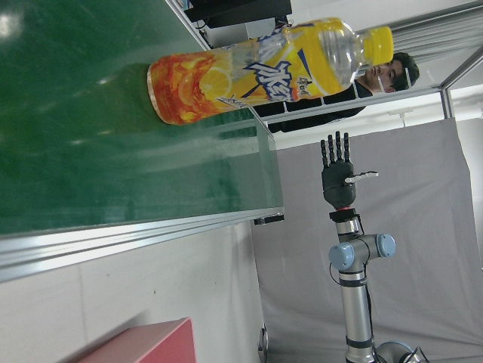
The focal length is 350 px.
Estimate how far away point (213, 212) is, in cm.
45.2
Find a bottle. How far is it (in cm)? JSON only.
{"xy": [312, 60], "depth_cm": 28.1}
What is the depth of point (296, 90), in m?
0.301
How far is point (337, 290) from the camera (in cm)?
150.3
